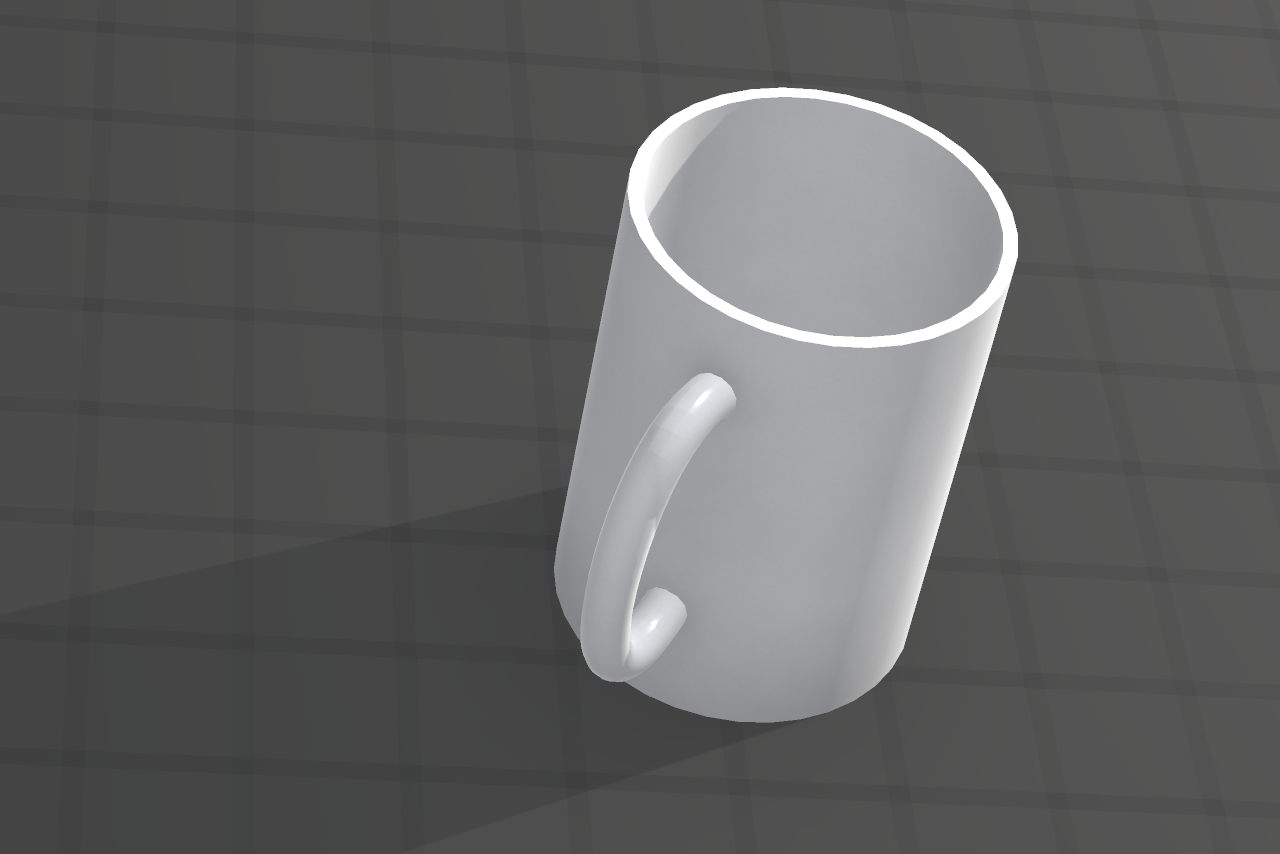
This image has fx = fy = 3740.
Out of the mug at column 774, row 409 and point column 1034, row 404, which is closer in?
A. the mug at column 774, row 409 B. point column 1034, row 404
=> A
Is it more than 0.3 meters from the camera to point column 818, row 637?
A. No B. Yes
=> B
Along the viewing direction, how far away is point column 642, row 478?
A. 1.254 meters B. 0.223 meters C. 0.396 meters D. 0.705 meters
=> D
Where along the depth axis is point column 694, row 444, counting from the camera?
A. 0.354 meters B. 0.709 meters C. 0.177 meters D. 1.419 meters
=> B
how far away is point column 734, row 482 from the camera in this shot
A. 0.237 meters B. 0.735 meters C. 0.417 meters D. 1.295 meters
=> B
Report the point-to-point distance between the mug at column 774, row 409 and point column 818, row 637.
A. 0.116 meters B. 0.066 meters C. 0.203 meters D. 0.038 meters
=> B
